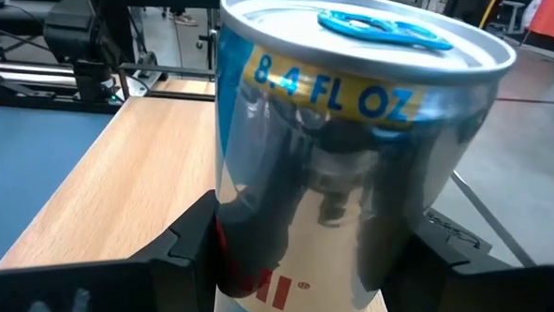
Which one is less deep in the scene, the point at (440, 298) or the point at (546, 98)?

the point at (440, 298)

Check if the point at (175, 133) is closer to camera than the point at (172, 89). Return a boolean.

true

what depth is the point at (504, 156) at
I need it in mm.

2202mm

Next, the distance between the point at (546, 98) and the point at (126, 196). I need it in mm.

4216mm

